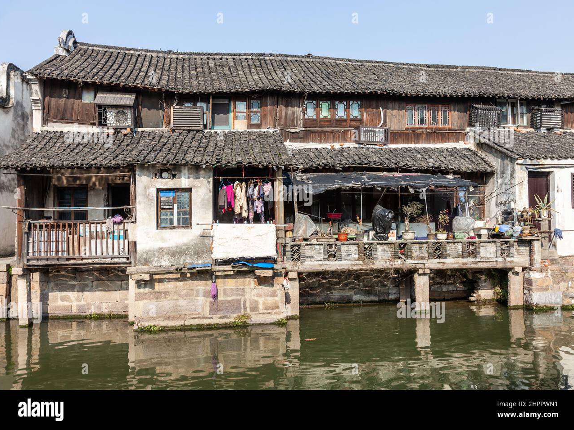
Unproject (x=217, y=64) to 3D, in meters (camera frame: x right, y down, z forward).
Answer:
(-3.29, -7.17, 20.04)

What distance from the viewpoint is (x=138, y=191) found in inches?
548

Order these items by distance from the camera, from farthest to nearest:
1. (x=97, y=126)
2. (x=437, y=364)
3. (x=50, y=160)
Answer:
1. (x=97, y=126)
2. (x=50, y=160)
3. (x=437, y=364)

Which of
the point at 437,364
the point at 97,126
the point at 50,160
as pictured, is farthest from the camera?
the point at 97,126

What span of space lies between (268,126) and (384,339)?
976cm

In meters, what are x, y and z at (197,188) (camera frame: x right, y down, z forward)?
(-2.99, -0.88, 14.16)

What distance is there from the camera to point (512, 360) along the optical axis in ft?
37.2

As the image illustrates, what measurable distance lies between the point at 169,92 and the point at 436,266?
1242 cm

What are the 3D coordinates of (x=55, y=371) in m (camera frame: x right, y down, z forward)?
(-6.01, 4.06, 10.97)

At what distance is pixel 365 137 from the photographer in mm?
18444

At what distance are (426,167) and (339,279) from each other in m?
5.68

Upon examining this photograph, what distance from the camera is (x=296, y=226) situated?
52.5 feet

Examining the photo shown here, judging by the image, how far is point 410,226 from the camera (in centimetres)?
1781

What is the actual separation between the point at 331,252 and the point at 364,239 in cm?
165

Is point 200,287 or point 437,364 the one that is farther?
point 200,287

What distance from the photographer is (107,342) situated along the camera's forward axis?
42.8 feet

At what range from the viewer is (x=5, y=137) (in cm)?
1858

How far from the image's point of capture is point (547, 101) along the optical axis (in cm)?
1972

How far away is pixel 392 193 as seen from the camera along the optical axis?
17410 mm

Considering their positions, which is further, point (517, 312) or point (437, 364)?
point (517, 312)

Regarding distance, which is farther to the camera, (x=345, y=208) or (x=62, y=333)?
(x=345, y=208)

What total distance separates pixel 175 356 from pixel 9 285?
780 cm

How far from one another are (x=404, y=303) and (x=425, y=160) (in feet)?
19.4
